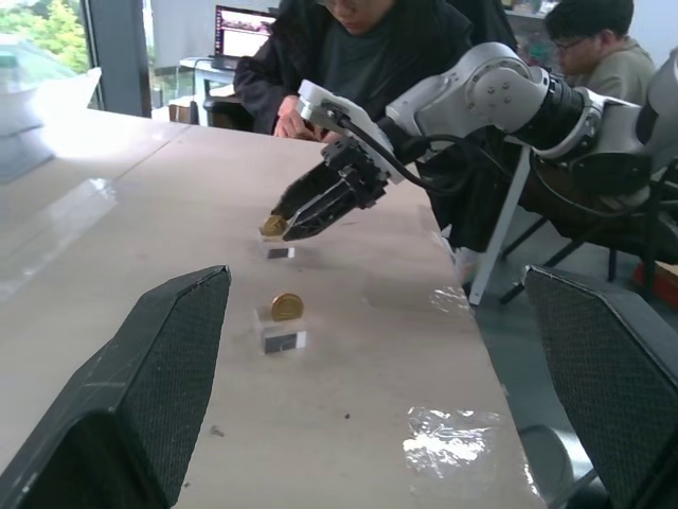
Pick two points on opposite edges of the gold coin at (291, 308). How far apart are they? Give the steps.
Real size ≈ 2.1 cm
Opposite edges: (271, 308), (303, 308)
Apparent size = 303 - 271 = 32 px
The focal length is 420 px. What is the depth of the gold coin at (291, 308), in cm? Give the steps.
Distance from the camera = focal length · real size / apparent size = 420 · 2.1 / 32 = 27.6 cm
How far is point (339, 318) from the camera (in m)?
0.307
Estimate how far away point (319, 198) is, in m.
0.347
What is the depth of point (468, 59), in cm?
33.2
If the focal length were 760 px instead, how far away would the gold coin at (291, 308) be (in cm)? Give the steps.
Distance from the camera = focal length · real size / apparent size = 760 · 2.1 / 32 = 49.9 cm
